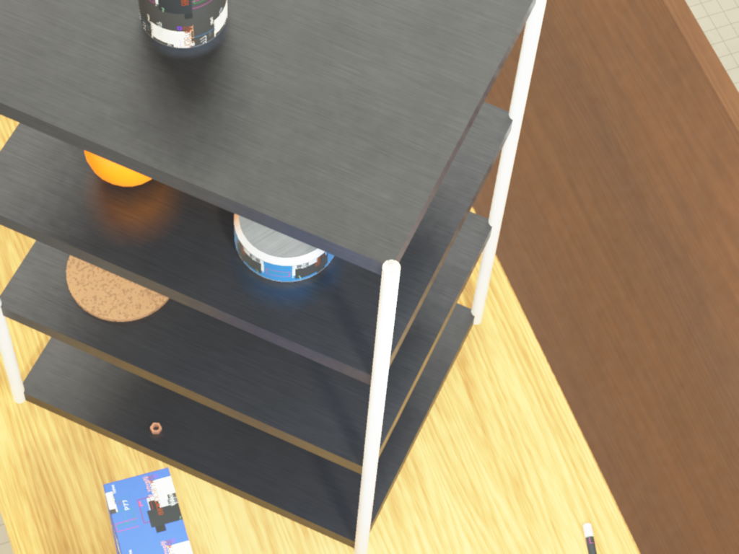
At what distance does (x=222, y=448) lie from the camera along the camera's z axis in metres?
1.823

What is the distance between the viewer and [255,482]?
1.807m

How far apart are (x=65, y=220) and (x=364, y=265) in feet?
1.039

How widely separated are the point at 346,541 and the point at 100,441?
263 mm

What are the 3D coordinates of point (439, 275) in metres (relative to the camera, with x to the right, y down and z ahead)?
(0.065, -0.001, 1.726)

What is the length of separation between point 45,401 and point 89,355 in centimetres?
6.4

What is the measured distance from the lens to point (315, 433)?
5.385 ft

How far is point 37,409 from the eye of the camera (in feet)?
6.083

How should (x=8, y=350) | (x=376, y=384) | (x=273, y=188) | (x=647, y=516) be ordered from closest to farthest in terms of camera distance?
1. (x=273, y=188)
2. (x=376, y=384)
3. (x=8, y=350)
4. (x=647, y=516)

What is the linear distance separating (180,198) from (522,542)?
0.512 m

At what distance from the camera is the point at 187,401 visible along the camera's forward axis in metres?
1.847

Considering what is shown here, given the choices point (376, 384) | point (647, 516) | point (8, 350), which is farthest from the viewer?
point (647, 516)

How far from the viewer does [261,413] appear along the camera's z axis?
1649mm

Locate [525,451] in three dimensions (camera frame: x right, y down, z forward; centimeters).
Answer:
(15.5, 17.3, 185.5)

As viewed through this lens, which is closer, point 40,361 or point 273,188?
point 273,188

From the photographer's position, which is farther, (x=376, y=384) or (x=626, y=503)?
(x=626, y=503)

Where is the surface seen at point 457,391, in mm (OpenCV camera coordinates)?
(89, 115, 1884)

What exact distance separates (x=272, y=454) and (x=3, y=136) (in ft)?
1.569

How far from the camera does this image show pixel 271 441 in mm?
1829

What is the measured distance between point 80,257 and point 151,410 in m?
0.344

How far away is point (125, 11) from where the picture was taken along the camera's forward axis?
1420mm

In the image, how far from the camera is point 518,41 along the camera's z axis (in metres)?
2.213
